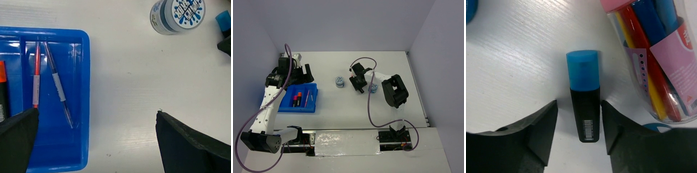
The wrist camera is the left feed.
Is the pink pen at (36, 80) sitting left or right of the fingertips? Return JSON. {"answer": "left"}
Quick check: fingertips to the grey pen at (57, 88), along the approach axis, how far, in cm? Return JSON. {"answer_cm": 15.0}
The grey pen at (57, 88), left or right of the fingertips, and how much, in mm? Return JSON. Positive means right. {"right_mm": -73}
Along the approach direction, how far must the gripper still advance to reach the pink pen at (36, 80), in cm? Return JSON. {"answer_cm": 15.4}
